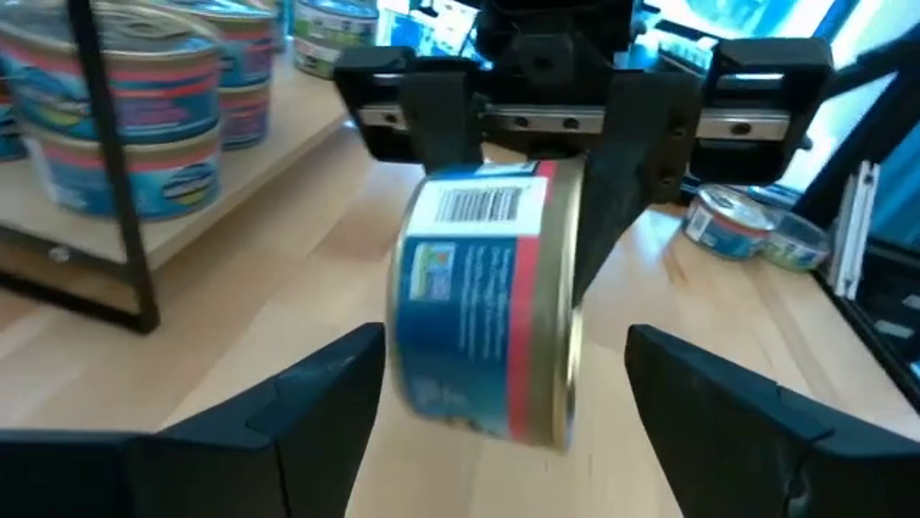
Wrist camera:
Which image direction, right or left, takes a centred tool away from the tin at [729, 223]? Left
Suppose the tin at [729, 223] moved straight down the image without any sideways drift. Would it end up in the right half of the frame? Yes
